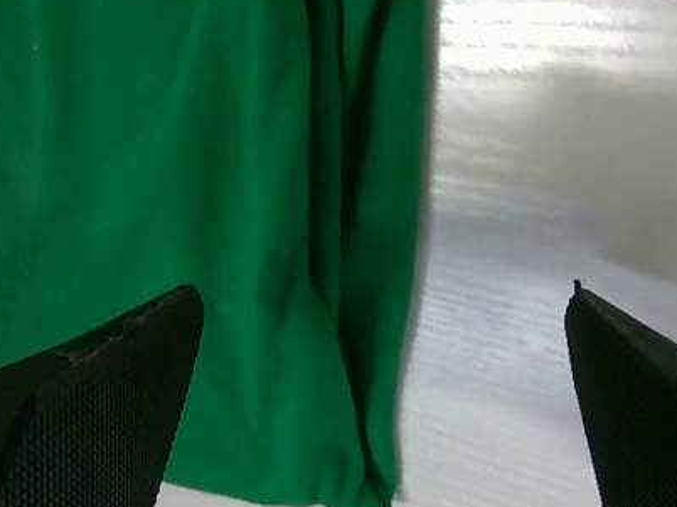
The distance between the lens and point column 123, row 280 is 7.9 in.
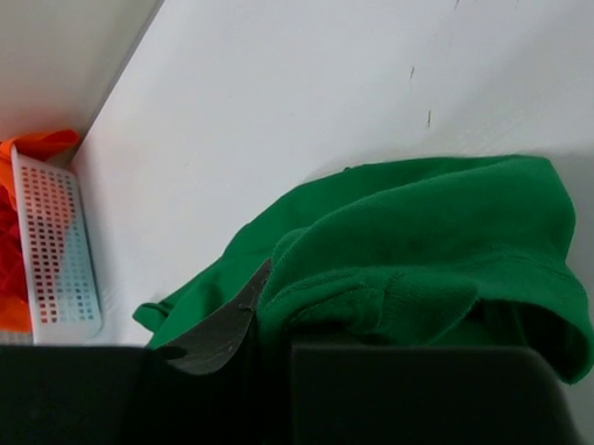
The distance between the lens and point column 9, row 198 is 27.1 in.
